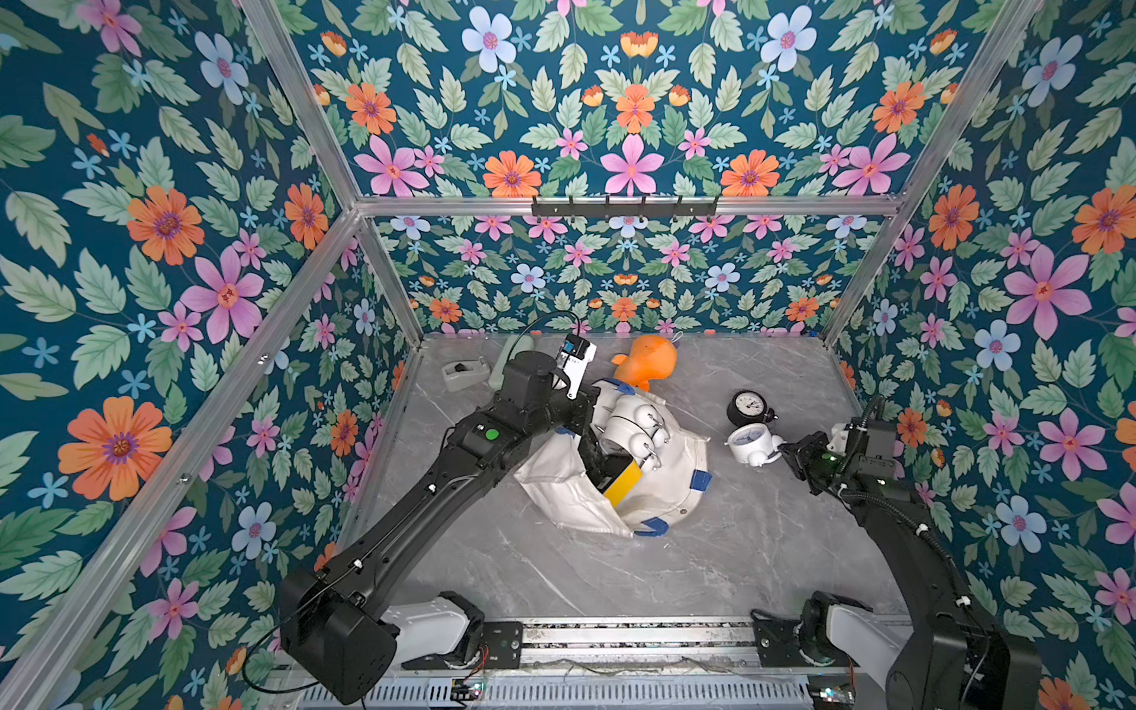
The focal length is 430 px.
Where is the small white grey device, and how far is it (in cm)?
(455, 377), 109.2 cm
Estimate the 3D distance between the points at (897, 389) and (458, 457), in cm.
99.3
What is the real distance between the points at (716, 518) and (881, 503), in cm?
38.7
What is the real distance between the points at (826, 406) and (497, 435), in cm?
89.3
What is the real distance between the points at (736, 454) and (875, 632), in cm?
38.2
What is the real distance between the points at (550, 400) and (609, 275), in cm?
57.7
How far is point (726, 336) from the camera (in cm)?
125.7
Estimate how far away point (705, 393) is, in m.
1.11
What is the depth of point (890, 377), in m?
1.03
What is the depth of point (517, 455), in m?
0.55
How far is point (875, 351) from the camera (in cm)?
108.1
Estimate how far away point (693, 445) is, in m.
0.85
